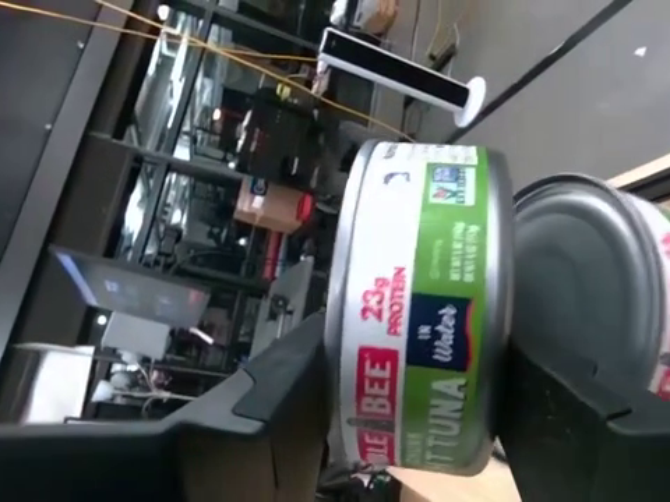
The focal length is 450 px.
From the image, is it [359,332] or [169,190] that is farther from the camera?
[169,190]

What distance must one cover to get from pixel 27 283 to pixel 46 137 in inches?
39.76

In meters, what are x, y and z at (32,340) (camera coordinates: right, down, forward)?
(-1.864, 0.559, 2.928)

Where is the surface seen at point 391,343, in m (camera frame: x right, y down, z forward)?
(0.011, 0.017, 0.084)

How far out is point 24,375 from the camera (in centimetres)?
281.7

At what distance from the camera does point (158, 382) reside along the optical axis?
3159mm

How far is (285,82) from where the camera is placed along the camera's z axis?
261.2 centimetres

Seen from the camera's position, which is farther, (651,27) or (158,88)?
(158,88)

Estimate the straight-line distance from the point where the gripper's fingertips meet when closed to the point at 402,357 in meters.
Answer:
0.025

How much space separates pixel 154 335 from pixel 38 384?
746 mm

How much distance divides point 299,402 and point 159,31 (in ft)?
14.212

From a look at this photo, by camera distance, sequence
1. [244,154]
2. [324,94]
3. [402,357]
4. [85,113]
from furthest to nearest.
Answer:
[85,113] → [324,94] → [244,154] → [402,357]

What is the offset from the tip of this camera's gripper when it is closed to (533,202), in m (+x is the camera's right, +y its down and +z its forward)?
(0.040, -0.033, 0.021)

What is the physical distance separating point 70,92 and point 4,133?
51.5cm

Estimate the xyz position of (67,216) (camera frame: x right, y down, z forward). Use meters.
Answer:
(-1.828, -0.235, 3.236)

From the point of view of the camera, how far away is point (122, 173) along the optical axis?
11.298ft

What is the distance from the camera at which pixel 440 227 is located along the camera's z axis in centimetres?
8.6

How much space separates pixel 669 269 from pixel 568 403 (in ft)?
0.189

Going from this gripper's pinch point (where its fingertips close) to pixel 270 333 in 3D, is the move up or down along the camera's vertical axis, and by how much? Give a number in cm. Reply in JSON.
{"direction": "down", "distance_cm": 20.0}

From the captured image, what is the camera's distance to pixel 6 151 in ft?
9.981

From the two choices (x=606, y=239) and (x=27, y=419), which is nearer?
(x=606, y=239)

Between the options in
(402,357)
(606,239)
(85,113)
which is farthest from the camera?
(85,113)

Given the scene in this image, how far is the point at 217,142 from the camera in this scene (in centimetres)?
373.8

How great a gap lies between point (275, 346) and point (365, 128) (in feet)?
11.720

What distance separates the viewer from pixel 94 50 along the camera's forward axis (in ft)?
11.385

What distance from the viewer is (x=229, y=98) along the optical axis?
3.130 m

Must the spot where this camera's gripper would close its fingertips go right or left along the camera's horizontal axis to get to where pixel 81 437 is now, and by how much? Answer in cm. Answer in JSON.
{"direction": "left", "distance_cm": 3.8}
